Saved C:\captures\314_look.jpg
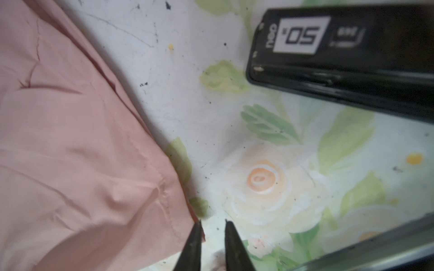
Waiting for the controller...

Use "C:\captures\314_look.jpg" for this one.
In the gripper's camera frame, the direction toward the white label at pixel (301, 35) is up.
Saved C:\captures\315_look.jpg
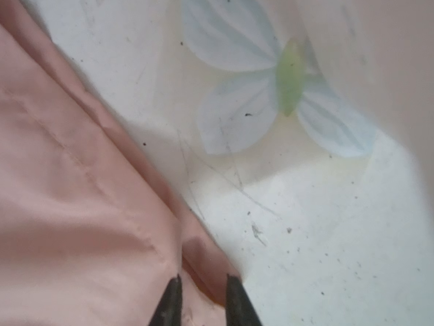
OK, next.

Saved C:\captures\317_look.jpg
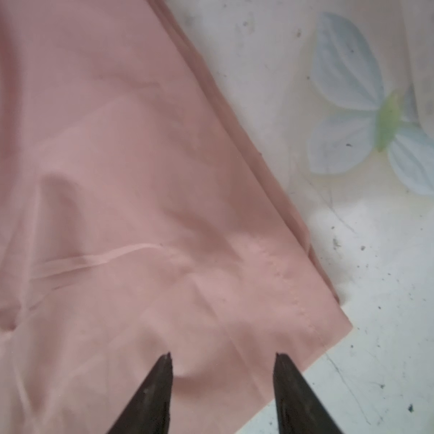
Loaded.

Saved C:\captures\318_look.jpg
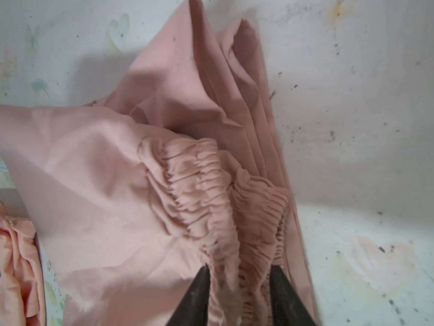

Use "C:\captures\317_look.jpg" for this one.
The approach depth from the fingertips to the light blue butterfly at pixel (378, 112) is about 9.5 centimeters.
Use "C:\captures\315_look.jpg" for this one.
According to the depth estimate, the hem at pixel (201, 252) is 13.3 centimeters from the camera.
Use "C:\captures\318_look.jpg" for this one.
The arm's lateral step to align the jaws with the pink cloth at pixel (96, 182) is 8.0 centimeters to the left.
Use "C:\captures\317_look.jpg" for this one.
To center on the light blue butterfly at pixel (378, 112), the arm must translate right.
